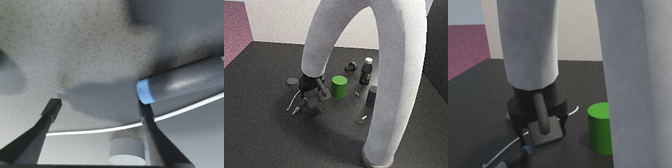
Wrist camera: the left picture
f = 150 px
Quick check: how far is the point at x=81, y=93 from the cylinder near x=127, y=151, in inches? 3.8
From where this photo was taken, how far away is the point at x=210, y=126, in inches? 6.1
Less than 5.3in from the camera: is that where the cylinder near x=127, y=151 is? No.
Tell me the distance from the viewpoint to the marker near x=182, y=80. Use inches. 3.7
